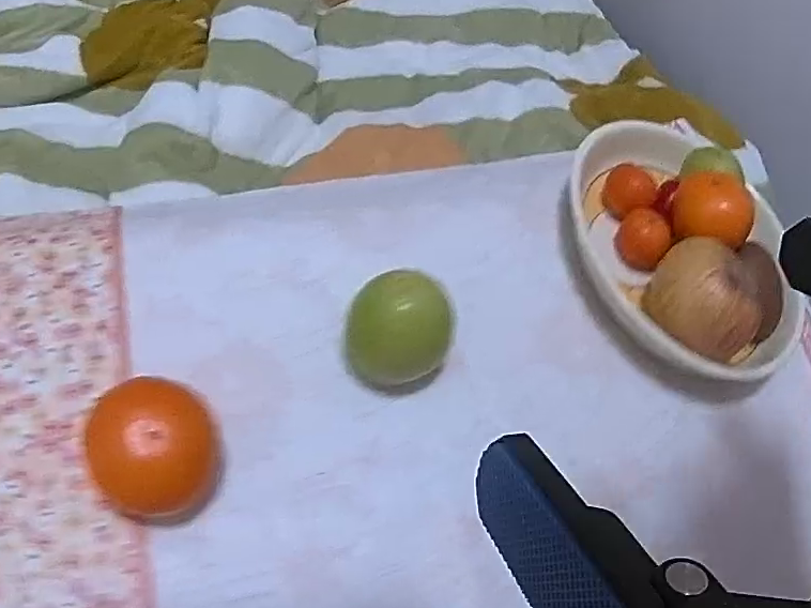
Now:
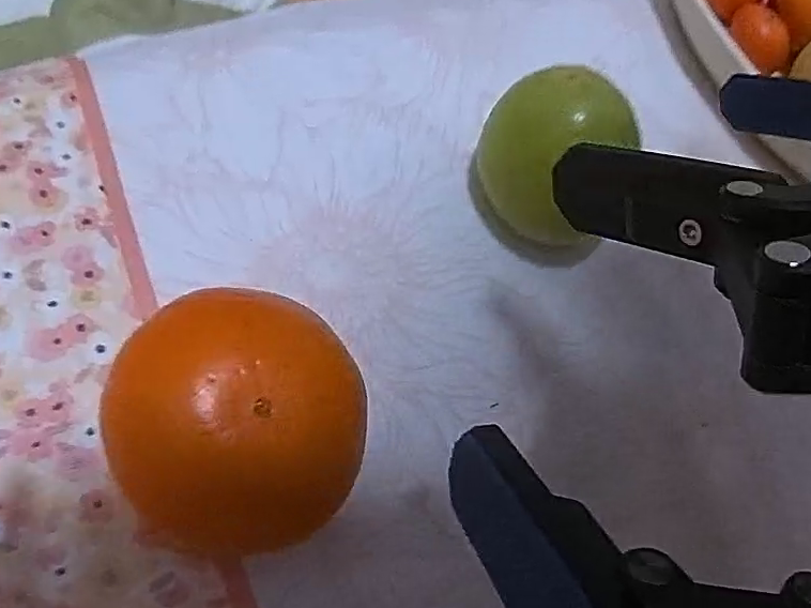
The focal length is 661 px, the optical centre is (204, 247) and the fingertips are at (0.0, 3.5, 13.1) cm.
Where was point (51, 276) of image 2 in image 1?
[75, 355]
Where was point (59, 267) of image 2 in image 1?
[80, 350]
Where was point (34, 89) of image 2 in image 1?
[86, 237]
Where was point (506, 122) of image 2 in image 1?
[356, 305]
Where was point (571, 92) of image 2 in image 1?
[400, 289]
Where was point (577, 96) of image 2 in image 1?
[404, 293]
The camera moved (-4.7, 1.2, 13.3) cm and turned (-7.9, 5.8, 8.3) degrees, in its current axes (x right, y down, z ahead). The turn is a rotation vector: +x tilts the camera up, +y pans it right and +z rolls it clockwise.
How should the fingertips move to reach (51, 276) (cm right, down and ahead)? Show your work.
In image 1: (75, 355)
Lens distortion: small
Corrected for the turn = (75, 355) rotated by (7.9, -5.8, -8.3) degrees = (17, 287)
Parallax in x = 17 − 51 = -34 px
Pixels from centre = 17 − 204 = -187 px
Depth = (focal length × move right − pixels from centre × move ahead) / parallax = (661 × (-4.7) − (-187) × 13.3) / (-34) = (-3106.7 − (-2487.1)) / (-34) = -619.6 / (-34) = 18.2 cm
Right of the camera = (x − centre x) × depth / focal length = (51 − 204) × 18.2 / 661 = -4.2 cm
Down from the camera = (y − centre y) × depth / focal length = (276 − 247) × 18.2 / 661 = 0.8 cm
From the fingertips = (right, down, depth) − fingertips = (-4.2, 0.8, 18.2) − (0.0, 3.5, 13.1) = (-4.2, -2.7, 5.1) cm
Is that point where the fingertips would close? no
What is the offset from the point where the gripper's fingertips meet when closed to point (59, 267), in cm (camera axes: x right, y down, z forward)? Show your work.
In image 1: (80, 350)
Lens distortion: small
Corrected for the turn = (80, 350) rotated by (7.9, -5.8, -8.3) degrees = (21, 281)
Parallax in x = 21 − 59 = -38 px
Pixels from centre = 21 − 204 = -183 px
Depth = (focal length × move right − pixels from centre × move ahead) / parallax = (661 × (-4.7) − (-183) × 13.3) / (-38) = (-3106.7 − (-2433.9)) / (-38) = -672.8 / (-38) = 17.7 cm
Right of the camera = (x − centre x) × depth / focal length = (59 − 204) × 17.7 / 661 = -3.9 cm
Down from the camera = (y − centre y) × depth / focal length = (267 − 247) × 17.7 / 661 = 0.5 cm
From the fingertips = (right, down, depth) − fingertips = (-3.9, 0.5, 17.7) − (0.0, 3.5, 13.1) = (-3.9, -3.0, 4.6) cm
Is that point where the fingertips would close? no
